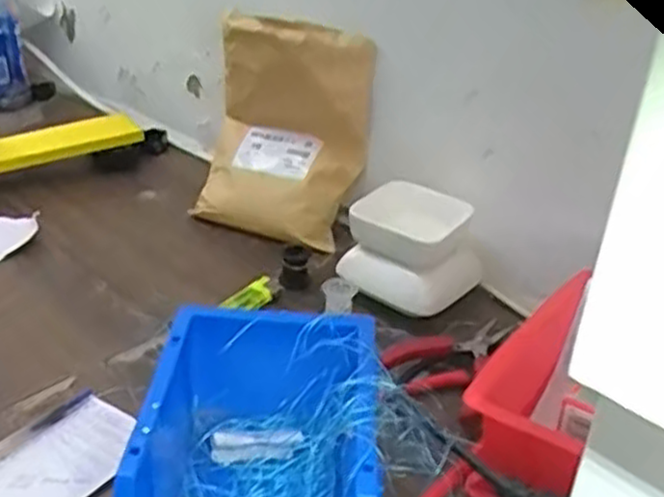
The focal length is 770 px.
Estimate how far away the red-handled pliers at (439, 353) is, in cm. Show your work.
Opposite edges: (379, 356), (518, 326)
Actual span across the line of sight ≈ 10.1 cm
Apparent span = sqrt((518 - 379)^2 + (356 - 326)^2) = 142 px
Depth = focal length * actual span / apparent span = 770 * 10.1 / 142 = 54.8 cm
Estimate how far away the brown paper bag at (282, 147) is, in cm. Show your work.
Opposite edges: (307, 21), (269, 237)
Actual span across the line of sight ≈ 20.3 cm
Apparent span = sqrt((307 - 269)^2 + (237 - 21)^2) = 219 px
Depth = focal length * actual span / apparent span = 770 * 20.3 / 219 = 71.4 cm
